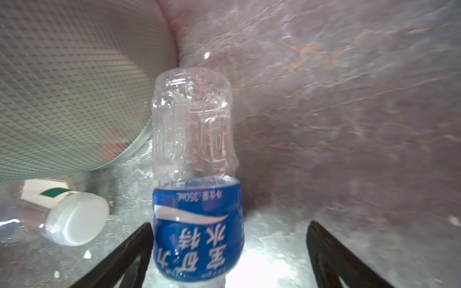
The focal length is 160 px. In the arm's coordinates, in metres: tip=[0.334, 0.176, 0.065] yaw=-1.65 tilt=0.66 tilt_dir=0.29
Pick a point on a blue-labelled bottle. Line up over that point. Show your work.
Blue-labelled bottle: at (199, 240)
Spot straight below the gripper: (225, 232)
Offset right in the picture ~ -0.011 m
Offset up in the picture ~ 0.000 m
Picture right, in the arm's axes = (cos(yaw), sin(yaw)) = (cos(-1.65), sin(-1.65)) = (-0.079, -0.997)
Picture up, in the arm's axes = (-sin(yaw), cos(yaw)) = (0.997, -0.079)
Move = offset right * picture right + offset up * picture up = -0.011 * (-0.079, -0.997) + 0.000 * (0.997, -0.079) = (0.001, 0.011) m
Target = tip + move = (0.334, 0.176) + (0.001, 0.011) = (0.335, 0.187) m
Length of the move = sqrt(0.001**2 + 0.011**2) = 0.011 m
Already lined up (within 0.02 m)? 0.011 < 0.02, so yes
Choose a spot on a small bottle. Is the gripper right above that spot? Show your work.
Small bottle: at (53, 211)
Spot straight below the gripper: (225, 232)
Offset right in the picture ~ -0.154 m
Offset up in the picture ~ 0.000 m
Picture right, in the arm's axes = (cos(yaw), sin(yaw)) = (cos(-1.65), sin(-1.65)) = (-0.079, -0.997)
Picture up, in the arm's axes = (-sin(yaw), cos(yaw)) = (0.997, -0.079)
Move = offset right * picture right + offset up * picture up = -0.154 * (-0.079, -0.997) + 0.000 * (0.997, -0.079) = (0.012, 0.154) m
Target = tip + move = (0.334, 0.176) + (0.012, 0.154) = (0.346, 0.330) m
Length of the move = sqrt(0.012**2 + 0.154**2) = 0.154 m
Lined up (within 0.02 m)? 0.154 >= 0.02, so no
